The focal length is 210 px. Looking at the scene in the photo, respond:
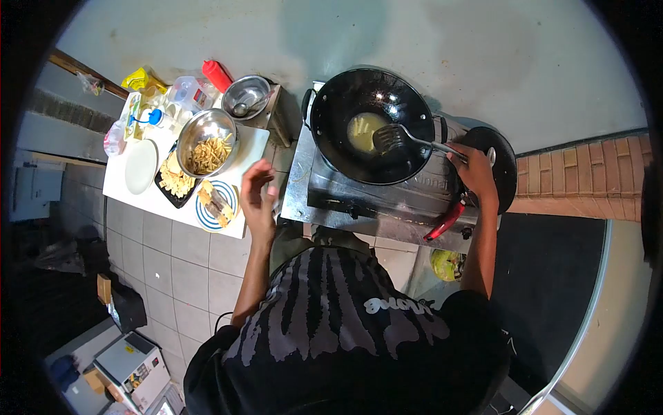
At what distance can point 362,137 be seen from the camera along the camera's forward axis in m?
0.54

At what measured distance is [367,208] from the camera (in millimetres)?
626

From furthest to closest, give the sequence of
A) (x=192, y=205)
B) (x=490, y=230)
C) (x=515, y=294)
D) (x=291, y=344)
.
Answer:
(x=515, y=294) > (x=192, y=205) > (x=490, y=230) > (x=291, y=344)

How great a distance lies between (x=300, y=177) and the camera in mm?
690

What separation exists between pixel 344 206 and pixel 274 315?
0.41 metres

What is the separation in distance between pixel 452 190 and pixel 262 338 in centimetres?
62.9

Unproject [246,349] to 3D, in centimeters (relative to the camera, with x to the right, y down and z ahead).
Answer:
(-10.4, 16.0, 19.8)

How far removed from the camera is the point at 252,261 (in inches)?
14.54

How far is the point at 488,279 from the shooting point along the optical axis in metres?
0.34

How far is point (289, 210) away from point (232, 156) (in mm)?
259

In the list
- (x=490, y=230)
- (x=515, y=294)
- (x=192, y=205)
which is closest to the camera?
(x=490, y=230)

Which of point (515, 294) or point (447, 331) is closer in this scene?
point (447, 331)

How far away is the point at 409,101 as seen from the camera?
19.73 inches

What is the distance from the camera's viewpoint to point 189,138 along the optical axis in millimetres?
539

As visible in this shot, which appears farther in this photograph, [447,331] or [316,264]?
[316,264]

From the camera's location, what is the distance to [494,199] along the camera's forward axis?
32.9cm

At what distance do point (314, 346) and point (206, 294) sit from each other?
169.9cm

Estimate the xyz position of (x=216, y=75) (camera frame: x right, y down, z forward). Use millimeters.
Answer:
(-420, -496, 552)

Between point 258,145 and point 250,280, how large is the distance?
417 mm

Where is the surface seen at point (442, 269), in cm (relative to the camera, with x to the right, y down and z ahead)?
(71.3, 36.5, 123.9)

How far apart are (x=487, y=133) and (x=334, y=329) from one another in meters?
0.74

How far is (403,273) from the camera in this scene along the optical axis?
1.50 m

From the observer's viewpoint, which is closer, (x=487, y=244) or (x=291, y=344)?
(x=291, y=344)
